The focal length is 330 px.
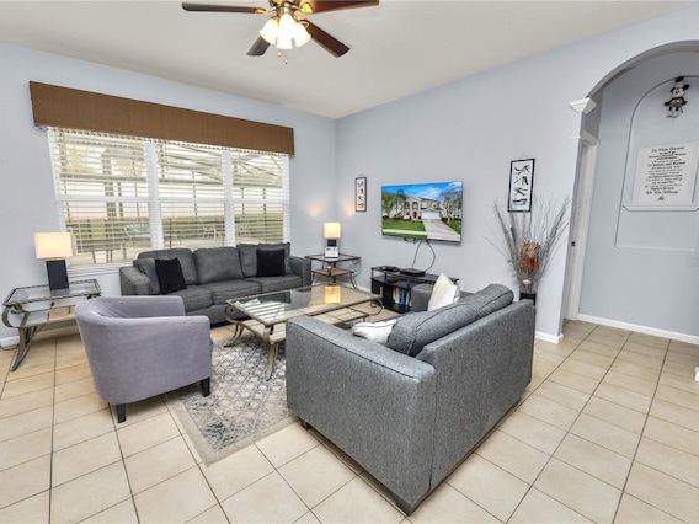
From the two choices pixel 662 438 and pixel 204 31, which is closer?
pixel 662 438

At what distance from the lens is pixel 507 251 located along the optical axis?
12.1 feet

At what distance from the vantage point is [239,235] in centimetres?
471

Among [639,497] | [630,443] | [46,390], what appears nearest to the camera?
[639,497]

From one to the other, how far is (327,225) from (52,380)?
3.66m

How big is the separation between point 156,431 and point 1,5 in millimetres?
3262

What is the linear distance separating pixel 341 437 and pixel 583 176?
3.92m

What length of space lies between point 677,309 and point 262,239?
193 inches

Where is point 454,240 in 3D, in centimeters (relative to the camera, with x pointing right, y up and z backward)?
(126, 26, -410)

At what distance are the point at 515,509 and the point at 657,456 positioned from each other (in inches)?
40.4

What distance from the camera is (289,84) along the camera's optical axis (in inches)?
155

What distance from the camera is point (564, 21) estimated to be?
9.01 feet

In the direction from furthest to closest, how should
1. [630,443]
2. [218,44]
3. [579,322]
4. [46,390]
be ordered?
[579,322]
[218,44]
[46,390]
[630,443]

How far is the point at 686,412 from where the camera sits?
234cm

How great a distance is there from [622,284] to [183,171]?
5.31m

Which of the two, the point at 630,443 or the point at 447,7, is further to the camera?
the point at 447,7

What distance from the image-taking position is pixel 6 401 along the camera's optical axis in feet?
7.42

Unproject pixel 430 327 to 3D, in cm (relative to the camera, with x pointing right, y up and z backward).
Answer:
(38, -31, -161)

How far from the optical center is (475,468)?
5.95ft

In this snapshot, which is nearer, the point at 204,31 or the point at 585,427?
the point at 585,427

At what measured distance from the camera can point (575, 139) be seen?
3.15 m

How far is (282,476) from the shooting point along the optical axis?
5.62 feet

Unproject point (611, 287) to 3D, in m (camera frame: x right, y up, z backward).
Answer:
(2.96, -0.29, -3.92)
